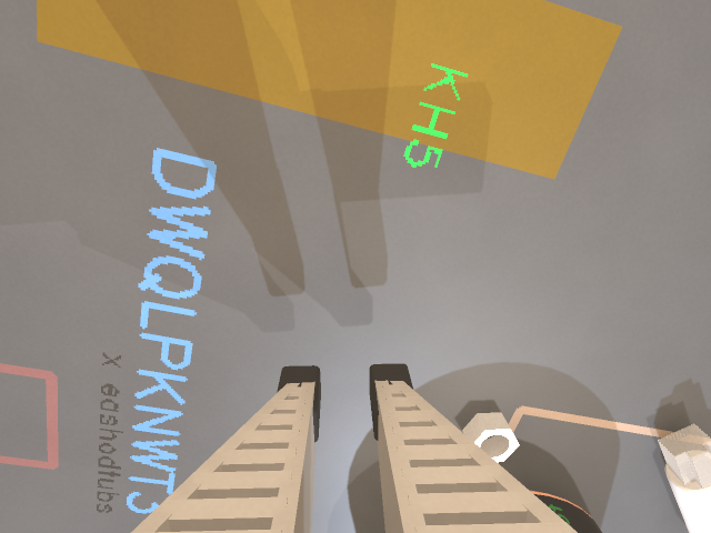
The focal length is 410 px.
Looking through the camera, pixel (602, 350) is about 117 mm away.
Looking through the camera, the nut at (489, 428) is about 117 mm away.
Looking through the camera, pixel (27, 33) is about 76 mm away.
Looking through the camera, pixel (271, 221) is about 94 mm away.
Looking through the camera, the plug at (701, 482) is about 125 mm away.
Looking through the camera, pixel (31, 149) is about 84 mm away.
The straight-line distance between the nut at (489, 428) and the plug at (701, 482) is 69 mm.
